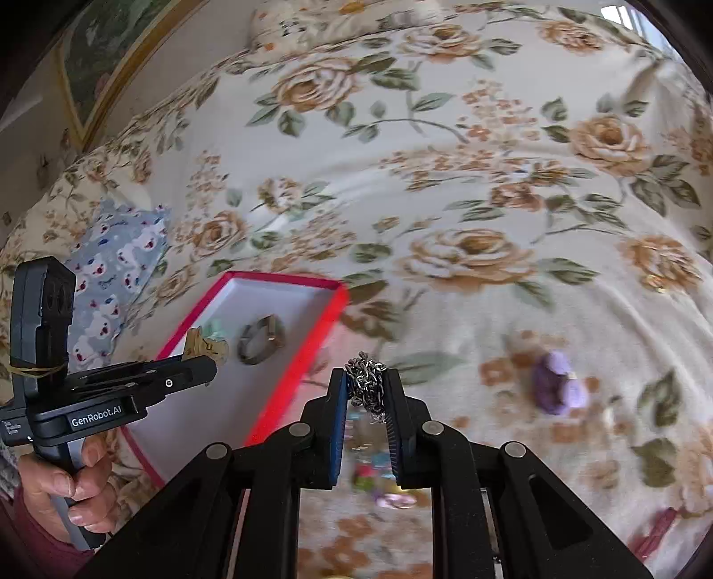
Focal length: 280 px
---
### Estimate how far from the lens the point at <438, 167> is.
0.419 m

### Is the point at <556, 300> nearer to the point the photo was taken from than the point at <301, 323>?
Yes

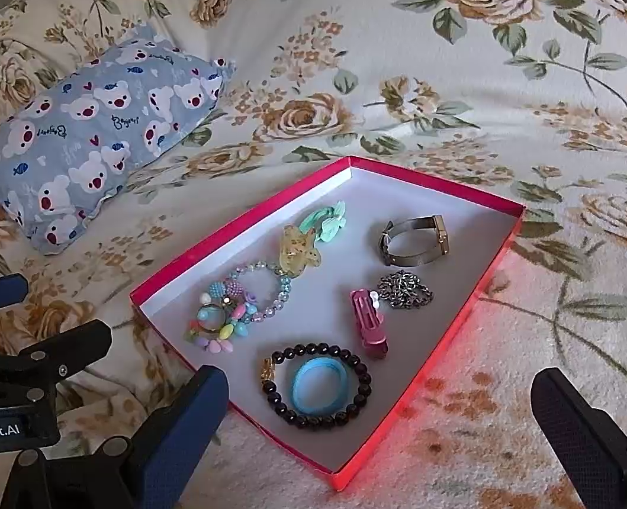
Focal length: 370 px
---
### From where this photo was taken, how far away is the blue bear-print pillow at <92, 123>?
0.505 m

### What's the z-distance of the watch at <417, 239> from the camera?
0.302 m

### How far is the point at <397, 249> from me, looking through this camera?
0.299 m

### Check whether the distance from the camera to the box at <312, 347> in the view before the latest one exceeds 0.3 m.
No

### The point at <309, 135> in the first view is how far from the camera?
0.438 m

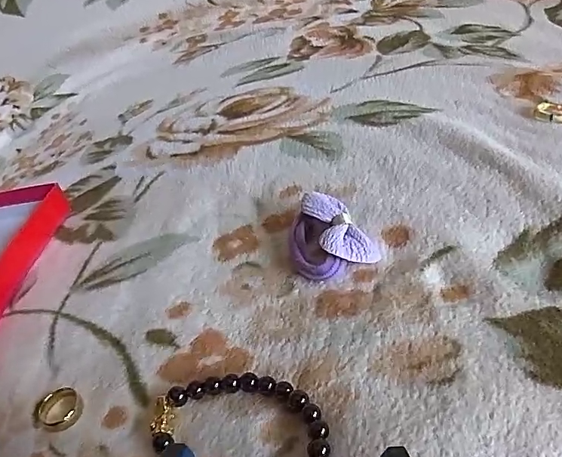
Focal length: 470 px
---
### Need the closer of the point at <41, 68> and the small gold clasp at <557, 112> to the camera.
The small gold clasp at <557, 112>

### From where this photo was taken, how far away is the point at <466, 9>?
0.432 m

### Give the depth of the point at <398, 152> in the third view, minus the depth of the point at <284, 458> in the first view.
0.201 m

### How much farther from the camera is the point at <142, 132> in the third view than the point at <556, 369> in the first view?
0.235 m

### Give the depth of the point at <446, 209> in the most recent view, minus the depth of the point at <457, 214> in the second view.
-0.112 m

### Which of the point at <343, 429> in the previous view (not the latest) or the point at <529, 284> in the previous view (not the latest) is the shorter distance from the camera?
The point at <343, 429> in the previous view (not the latest)

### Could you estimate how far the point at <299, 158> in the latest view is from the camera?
0.284 m

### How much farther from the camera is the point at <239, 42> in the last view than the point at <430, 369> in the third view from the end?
0.271 m

